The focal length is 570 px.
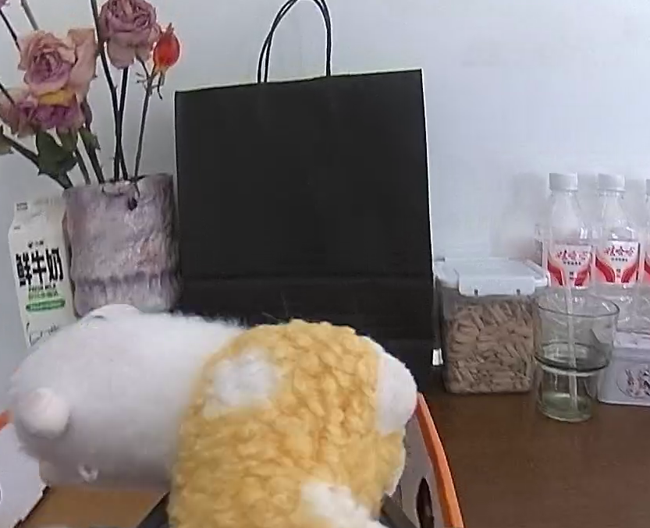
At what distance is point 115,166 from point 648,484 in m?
0.571

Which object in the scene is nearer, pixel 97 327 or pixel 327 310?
pixel 97 327

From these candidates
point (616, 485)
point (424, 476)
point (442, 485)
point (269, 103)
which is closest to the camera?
point (442, 485)

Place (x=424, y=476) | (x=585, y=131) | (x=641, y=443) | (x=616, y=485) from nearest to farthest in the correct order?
(x=424, y=476) → (x=616, y=485) → (x=641, y=443) → (x=585, y=131)

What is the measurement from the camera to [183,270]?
58.2 centimetres

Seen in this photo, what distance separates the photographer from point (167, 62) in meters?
0.447

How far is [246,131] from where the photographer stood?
1.847 ft

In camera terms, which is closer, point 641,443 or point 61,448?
point 61,448

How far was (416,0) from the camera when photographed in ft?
1.999

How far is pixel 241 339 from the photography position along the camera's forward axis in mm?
135

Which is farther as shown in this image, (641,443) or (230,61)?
(230,61)

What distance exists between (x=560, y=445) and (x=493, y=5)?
47.4cm

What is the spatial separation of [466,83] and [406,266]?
0.235 m

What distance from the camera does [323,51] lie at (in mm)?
618

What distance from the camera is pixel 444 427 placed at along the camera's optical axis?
20.00 inches

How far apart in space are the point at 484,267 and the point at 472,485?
0.257 meters

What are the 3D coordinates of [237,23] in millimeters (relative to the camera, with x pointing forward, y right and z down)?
(633, -95, -284)

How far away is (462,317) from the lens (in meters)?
0.561

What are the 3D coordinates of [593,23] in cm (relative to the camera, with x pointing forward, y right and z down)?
(58.8, 31.3, -29.4)

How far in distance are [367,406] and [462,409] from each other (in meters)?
0.454

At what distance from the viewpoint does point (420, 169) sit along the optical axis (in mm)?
527

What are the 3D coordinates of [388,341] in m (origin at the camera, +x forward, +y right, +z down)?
(0.567, 0.063, 0.075)

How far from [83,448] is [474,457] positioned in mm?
388
